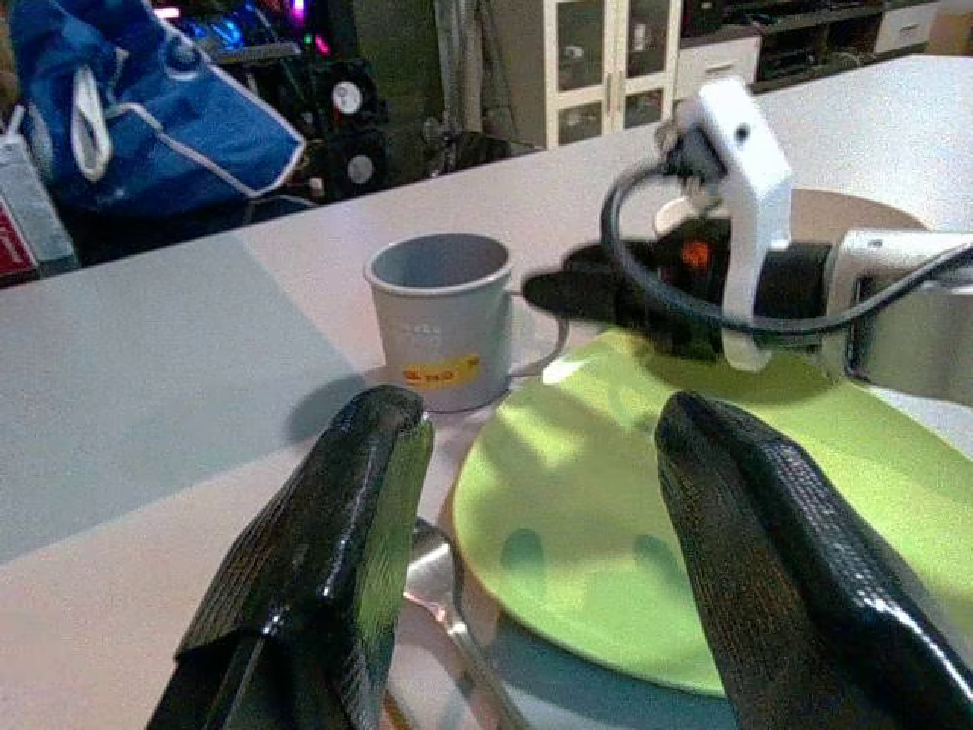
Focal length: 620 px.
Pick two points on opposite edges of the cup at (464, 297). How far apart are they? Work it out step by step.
Physical span ~ 9.9 cm
Edge pixels: (449, 234), (490, 400)
Apparent span = sqrt((490 - 449)**2 + (400 - 234)**2) = 171 px
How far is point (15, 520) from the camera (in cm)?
30.1
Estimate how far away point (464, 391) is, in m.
0.340
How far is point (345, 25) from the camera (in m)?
1.071
